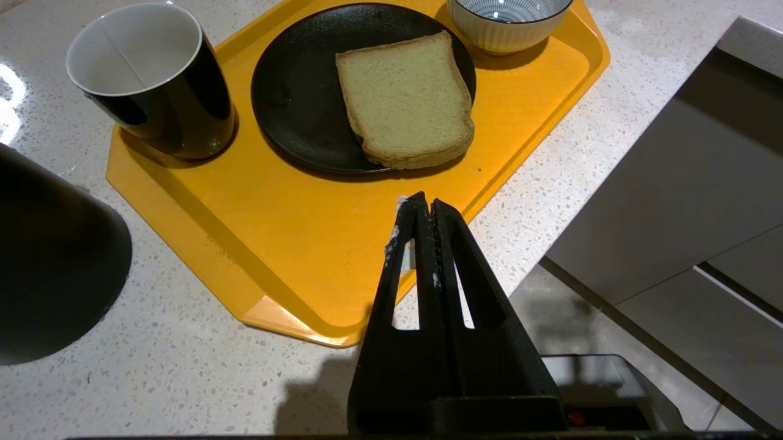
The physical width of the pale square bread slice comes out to 10 cm.
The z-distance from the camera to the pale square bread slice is 34 cm.
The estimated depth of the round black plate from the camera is 37 cm.
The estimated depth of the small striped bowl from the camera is 33 cm.
